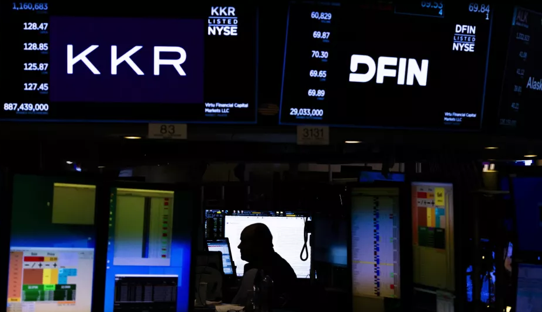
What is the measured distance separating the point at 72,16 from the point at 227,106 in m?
1.04

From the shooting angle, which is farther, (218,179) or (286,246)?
(218,179)

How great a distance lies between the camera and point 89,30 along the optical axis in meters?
3.70

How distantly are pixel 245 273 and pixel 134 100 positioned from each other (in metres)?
1.81

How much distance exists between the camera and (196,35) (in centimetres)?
376

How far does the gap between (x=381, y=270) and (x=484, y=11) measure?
180cm

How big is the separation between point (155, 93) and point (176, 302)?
1.31 metres

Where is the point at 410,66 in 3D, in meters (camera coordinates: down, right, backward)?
(-0.57, 0.88, -4.01)

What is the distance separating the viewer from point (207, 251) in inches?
213

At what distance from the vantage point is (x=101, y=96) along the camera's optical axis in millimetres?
3738

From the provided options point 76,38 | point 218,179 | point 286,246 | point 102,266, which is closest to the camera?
point 102,266

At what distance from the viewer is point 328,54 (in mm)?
3902

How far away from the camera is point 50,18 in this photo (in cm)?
370

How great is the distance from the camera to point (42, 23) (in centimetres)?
370

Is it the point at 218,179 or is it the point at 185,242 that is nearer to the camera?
the point at 185,242

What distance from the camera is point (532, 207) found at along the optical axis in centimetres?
338

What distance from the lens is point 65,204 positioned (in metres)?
2.86

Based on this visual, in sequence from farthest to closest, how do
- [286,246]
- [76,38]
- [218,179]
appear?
[218,179] → [286,246] → [76,38]

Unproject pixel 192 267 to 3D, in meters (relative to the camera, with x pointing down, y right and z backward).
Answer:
(0.55, -0.38, -3.08)

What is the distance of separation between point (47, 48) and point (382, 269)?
7.97ft

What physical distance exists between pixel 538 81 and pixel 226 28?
2.23 meters

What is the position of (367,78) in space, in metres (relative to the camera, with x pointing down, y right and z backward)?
(-0.49, 0.60, -3.96)
